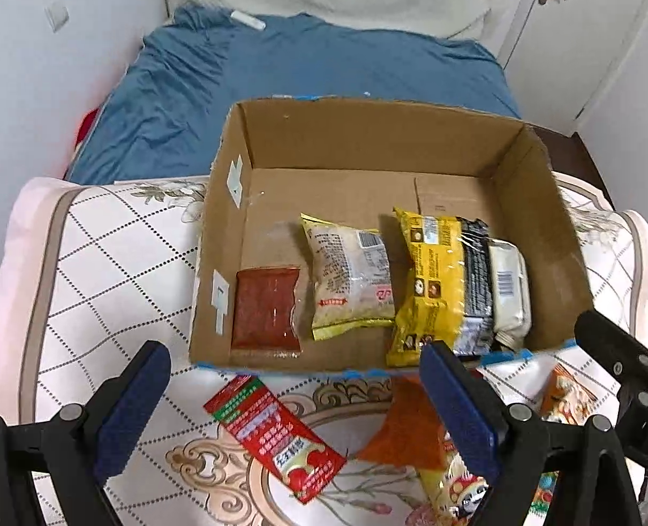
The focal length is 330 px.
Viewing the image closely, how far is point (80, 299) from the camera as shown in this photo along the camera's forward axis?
0.930 ft

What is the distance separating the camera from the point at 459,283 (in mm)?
296

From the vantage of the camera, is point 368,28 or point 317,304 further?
point 368,28

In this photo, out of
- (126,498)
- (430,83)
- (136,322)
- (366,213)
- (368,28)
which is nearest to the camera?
(126,498)

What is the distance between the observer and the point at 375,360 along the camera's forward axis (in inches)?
11.97

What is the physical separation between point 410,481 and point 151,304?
1.013 ft

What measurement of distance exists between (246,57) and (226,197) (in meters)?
0.979

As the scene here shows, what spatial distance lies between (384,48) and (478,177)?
1000 mm

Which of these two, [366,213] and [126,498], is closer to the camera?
[126,498]

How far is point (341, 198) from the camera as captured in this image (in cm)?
37.2

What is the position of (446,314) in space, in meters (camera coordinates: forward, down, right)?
(0.288, 0.049, 0.114)

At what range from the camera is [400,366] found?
0.293 m

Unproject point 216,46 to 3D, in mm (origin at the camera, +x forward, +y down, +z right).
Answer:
(996, -813, -388)

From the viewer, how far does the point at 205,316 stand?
230mm

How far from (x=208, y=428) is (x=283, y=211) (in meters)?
0.241

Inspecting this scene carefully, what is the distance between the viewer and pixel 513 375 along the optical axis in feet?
0.999

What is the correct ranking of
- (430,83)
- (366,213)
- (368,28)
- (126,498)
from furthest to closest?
(368,28) → (430,83) → (366,213) → (126,498)

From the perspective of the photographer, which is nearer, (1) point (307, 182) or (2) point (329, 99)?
(2) point (329, 99)

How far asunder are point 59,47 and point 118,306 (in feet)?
2.744

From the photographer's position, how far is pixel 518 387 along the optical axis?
0.991 ft

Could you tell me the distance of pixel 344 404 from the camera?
0.965 ft

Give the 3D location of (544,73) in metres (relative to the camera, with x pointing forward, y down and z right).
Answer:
(1.334, -1.044, 1.307)

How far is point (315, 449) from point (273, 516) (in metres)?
0.077
